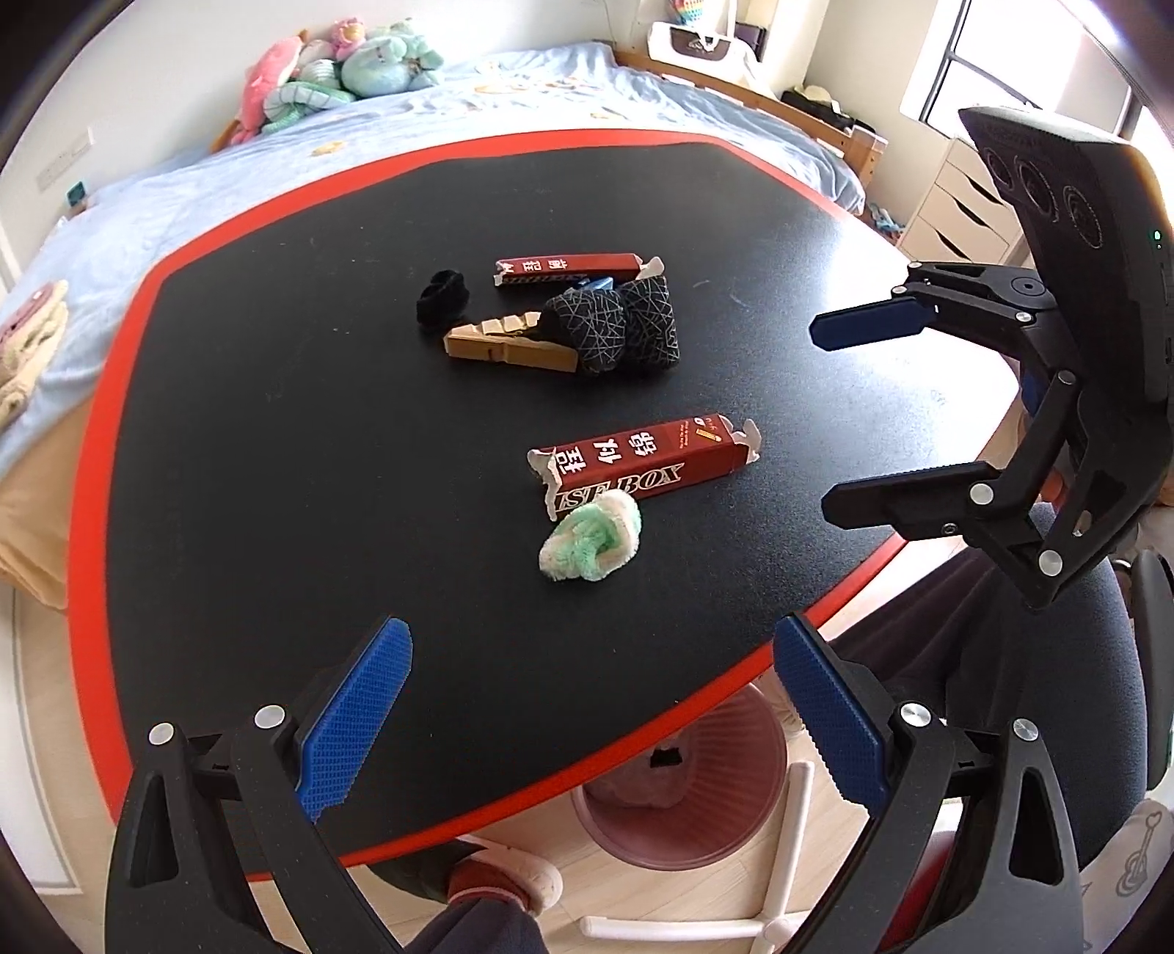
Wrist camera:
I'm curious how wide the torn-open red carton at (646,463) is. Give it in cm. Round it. 3cm
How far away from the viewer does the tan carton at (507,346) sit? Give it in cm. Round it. 19cm
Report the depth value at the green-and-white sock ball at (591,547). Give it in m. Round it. 0.14m
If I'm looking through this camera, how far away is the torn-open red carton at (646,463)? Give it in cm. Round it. 16cm
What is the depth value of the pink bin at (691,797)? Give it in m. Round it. 0.47m
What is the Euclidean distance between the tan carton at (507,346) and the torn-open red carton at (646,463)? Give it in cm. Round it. 8cm
